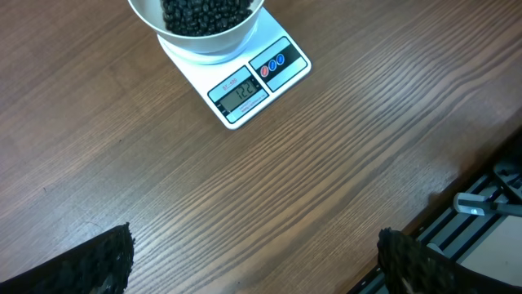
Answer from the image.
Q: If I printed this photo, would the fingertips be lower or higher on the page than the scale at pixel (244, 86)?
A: Lower.
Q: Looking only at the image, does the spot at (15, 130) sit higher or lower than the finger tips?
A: Higher.
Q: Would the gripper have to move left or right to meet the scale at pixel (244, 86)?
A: Left.
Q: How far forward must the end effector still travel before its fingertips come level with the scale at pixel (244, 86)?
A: Around 29.5 cm.
